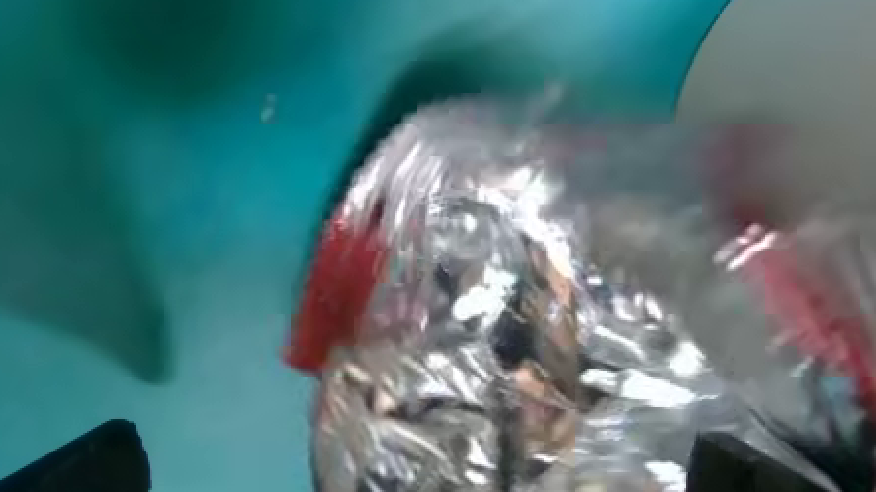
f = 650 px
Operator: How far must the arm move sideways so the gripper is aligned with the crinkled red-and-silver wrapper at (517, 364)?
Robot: 1.5 cm right, more or less.
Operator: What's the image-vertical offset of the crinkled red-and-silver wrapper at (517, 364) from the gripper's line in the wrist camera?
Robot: Looks like 1.2 cm up.
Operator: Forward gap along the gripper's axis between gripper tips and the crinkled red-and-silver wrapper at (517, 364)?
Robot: 0.6 cm.
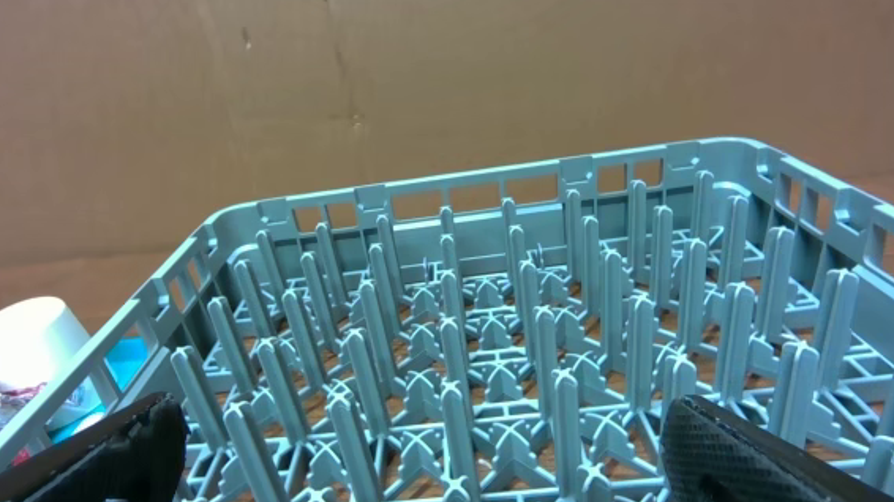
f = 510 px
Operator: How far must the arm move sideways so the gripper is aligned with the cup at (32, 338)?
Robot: 28.8 cm left, more or less.
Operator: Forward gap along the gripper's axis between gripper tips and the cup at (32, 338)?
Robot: 23.2 cm.
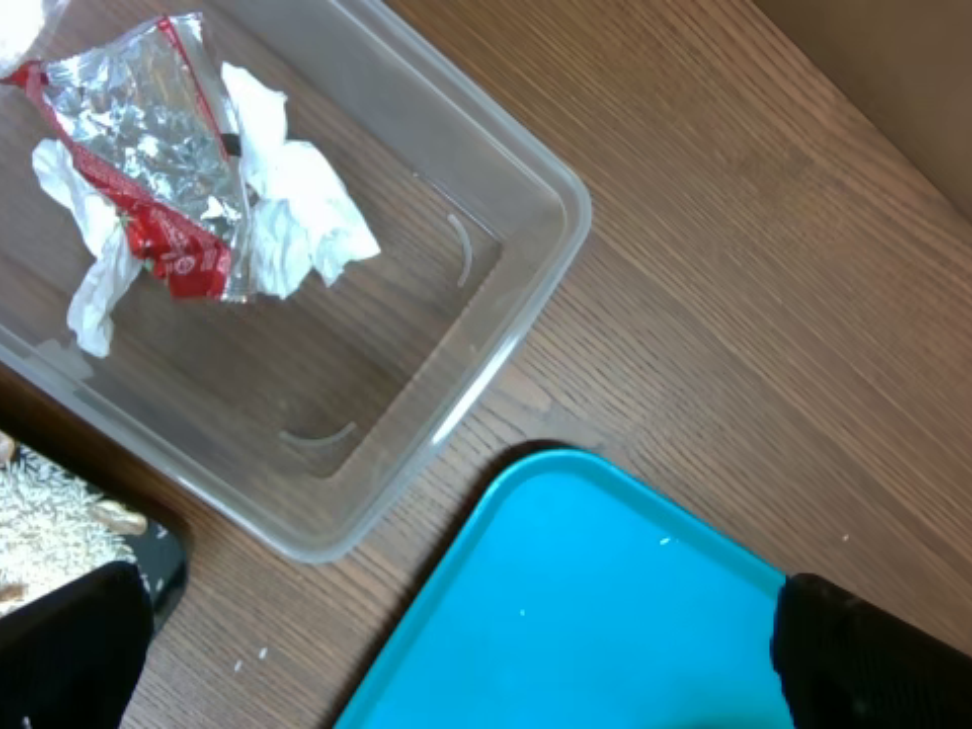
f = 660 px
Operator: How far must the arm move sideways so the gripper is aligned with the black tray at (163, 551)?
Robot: 14.8 cm left, more or less.
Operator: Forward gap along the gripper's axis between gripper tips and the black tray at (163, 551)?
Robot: 17.7 cm.
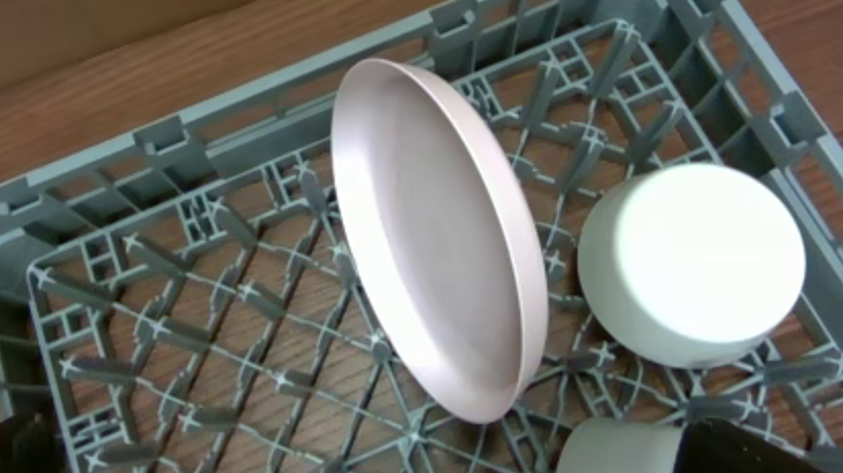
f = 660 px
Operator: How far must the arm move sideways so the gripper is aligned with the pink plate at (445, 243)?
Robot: 4.3 cm right, more or less.
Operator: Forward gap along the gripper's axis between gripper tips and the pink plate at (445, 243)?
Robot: 25.9 cm.
